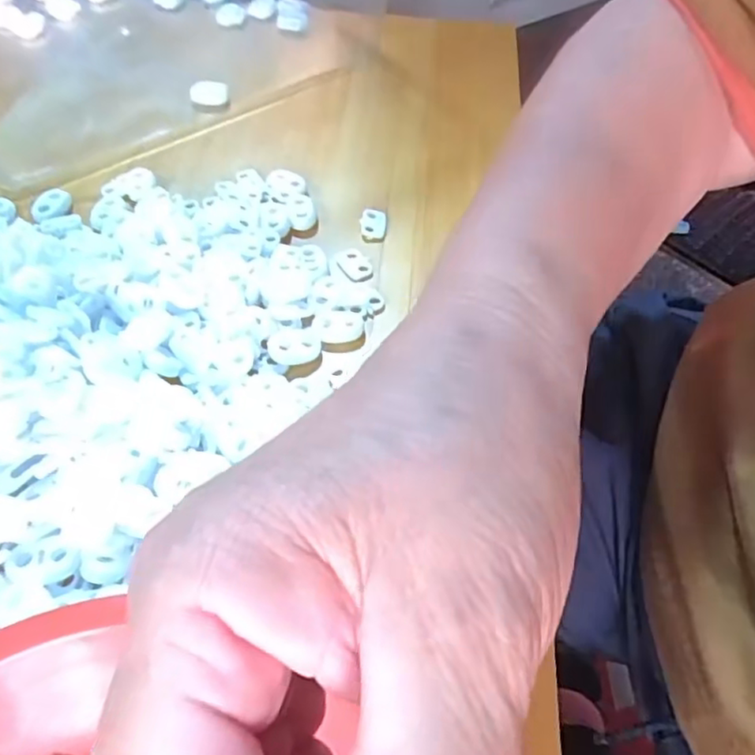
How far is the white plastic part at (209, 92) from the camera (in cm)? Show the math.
Edge pixels: (189, 94), (229, 94)
Real size: about 2.4 cm
Size in the image = 229 - 189 = 40 px
Focal length: about 620 px
Depth = focal length * real size / size in the image = 620 * 2.4 / 40 = 37.2 cm
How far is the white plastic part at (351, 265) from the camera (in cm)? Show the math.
Edge pixels: (335, 265), (372, 265)
Real size: about 1.7 cm
Size in the image = 372 - 335 = 37 px
Depth = focal length * real size / size in the image = 620 * 1.7 / 37 = 28.5 cm
